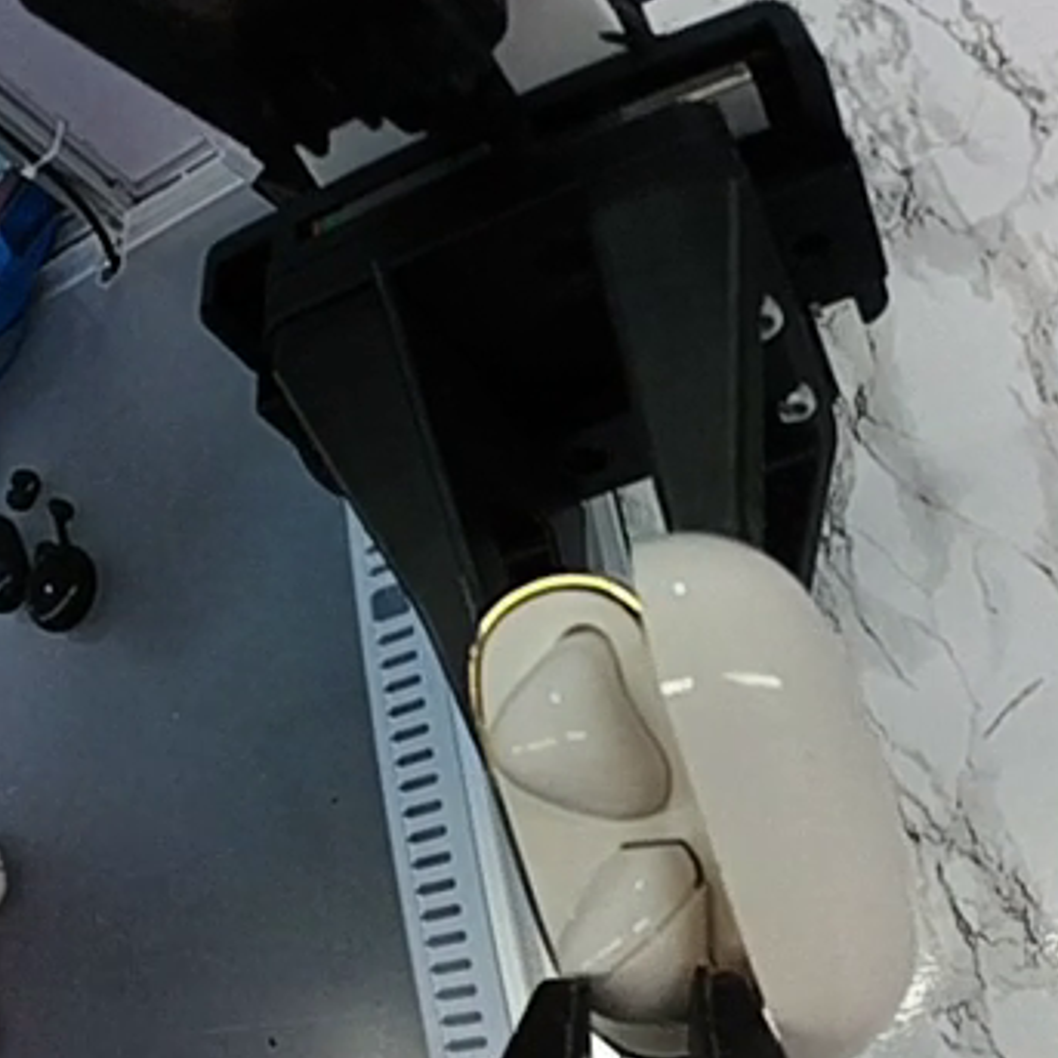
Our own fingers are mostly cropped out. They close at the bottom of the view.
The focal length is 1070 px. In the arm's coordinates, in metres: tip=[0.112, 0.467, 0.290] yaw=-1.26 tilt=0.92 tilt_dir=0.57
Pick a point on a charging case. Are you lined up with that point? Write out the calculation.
Charging case: at (744, 852)
Where the gripper would land if lowered vertically: (646, 1022)
Gap right in the picture ≈ 0.013 m
Gap up in the picture ≈ 0.015 m
Picture right, in the arm's axes = (cos(yaw), sin(yaw)) = (cos(-1.26), sin(-1.26)) = (0.306, -0.952)
Picture up, in the arm's axes = (-sin(yaw), cos(yaw)) = (0.952, 0.306)
Move = gap right × picture right + gap up × picture up = 0.013 × (0.306, -0.952) + 0.015 × (0.952, 0.306) = (0.018, -0.008) m
Goal = tip + move = (0.112, 0.467) + (0.018, -0.008) = (0.130, 0.459) m
Distance to move = √(0.018² + (-0.008)²) = 0.01970 m
Lined up (within 0.02 m)? 0.01970 < 0.02, so yes
